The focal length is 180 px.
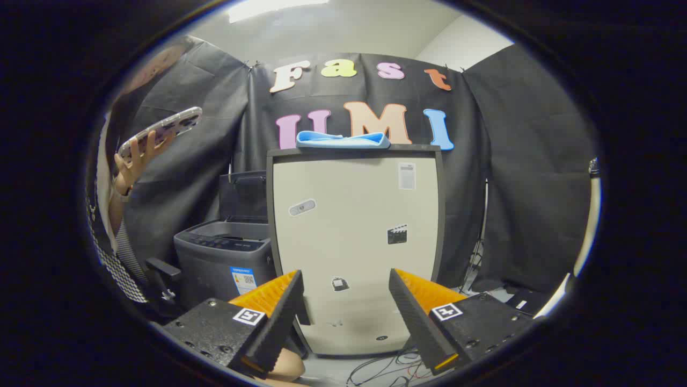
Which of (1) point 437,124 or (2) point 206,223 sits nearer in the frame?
(2) point 206,223

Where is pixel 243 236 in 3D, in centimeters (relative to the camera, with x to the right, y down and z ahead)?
(-39.8, 15.8, 57.4)

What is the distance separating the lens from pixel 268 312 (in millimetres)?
75

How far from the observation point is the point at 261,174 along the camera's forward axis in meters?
0.608

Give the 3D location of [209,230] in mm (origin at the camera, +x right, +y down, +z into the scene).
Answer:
(-530, 130, 508)

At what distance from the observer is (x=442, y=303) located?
0.078 m

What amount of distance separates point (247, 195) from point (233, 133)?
0.444 metres

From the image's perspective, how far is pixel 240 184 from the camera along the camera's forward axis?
1.984 feet

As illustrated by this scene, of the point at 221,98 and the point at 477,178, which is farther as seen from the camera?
the point at 477,178

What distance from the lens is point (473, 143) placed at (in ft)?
2.546

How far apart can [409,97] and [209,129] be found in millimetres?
1042

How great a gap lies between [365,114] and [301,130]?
33.2 cm

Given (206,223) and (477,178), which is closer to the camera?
(206,223)

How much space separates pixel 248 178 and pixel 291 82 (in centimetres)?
67.9

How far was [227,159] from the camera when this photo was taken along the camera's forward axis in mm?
730

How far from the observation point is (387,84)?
2.498 ft

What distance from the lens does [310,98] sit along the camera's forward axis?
2.479 ft
